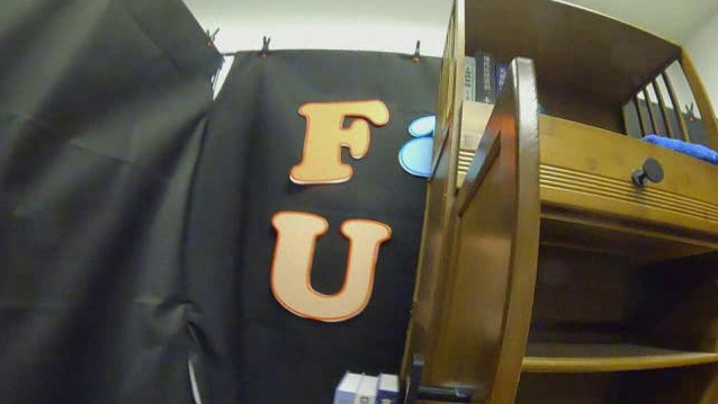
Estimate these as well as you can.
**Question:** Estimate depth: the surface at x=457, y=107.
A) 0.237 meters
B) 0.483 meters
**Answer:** B

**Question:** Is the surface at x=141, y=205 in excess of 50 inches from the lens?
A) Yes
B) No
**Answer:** B

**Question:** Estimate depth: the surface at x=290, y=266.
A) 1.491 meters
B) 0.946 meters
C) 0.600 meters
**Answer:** B

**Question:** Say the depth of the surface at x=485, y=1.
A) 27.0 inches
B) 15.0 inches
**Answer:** A

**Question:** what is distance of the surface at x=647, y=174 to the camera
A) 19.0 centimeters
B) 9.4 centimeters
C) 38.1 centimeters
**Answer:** C

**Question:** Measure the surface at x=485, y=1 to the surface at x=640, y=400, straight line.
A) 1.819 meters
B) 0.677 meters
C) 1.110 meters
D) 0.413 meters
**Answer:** C

